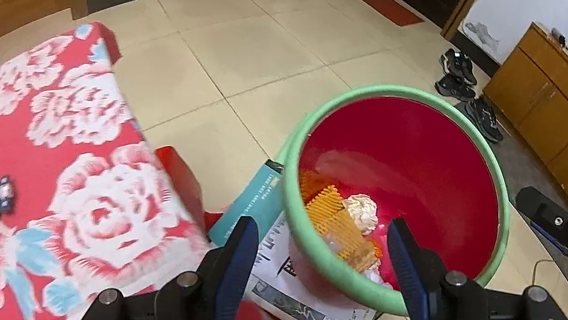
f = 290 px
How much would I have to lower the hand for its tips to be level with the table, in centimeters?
5.1 centimetres
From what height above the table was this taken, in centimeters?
16.8 centimetres
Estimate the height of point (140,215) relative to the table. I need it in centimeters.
0.0 centimetres
